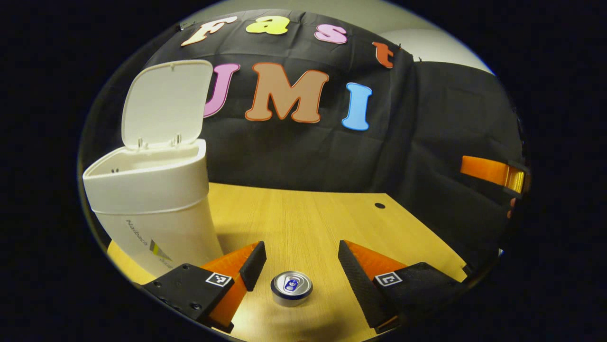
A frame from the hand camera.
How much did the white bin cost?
The photo doesn't show what the bin cost, so I can't tell.
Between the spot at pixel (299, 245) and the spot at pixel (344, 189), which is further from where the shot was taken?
the spot at pixel (344, 189)
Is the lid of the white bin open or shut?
The bin's lid is open.
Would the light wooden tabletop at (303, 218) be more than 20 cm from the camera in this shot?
yep
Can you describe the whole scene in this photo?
A fisheye view shows a light wooden tabletop with a small metal can between two black and orange gripper fingers. A white bin stands on the left, and colourful letters spelling "Fast UMI" hang on a black cloth behind the table. An orange strap with a buckle is visible on the right.
